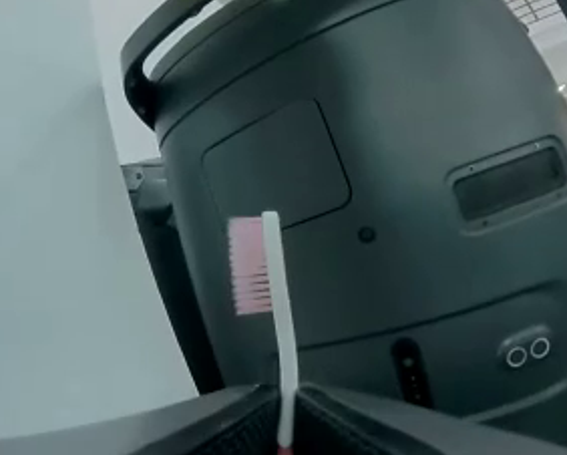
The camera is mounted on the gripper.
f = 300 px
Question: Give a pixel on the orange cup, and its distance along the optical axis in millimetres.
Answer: no orange cup visible

